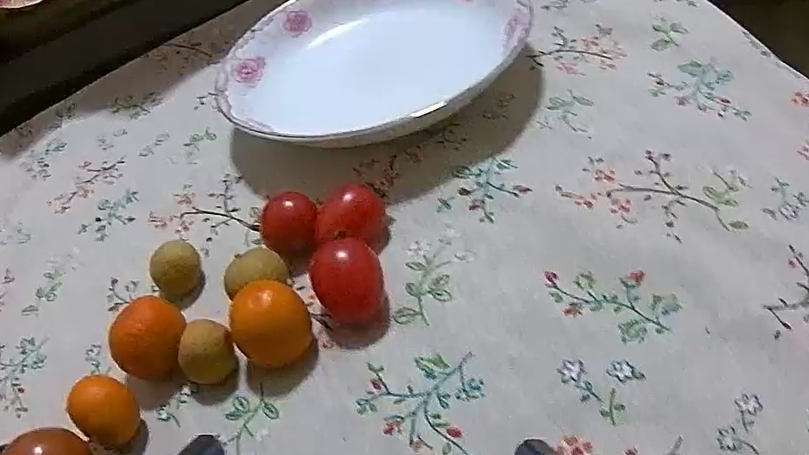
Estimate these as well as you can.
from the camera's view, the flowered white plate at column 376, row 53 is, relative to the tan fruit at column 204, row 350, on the right.
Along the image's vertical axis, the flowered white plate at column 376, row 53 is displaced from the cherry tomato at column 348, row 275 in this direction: up.
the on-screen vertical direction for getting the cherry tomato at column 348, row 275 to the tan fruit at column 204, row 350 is down
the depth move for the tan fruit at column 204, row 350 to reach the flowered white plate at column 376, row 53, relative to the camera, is farther
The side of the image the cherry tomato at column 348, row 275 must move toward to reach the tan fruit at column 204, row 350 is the left.
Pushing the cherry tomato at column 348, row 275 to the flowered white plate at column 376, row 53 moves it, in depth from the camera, farther
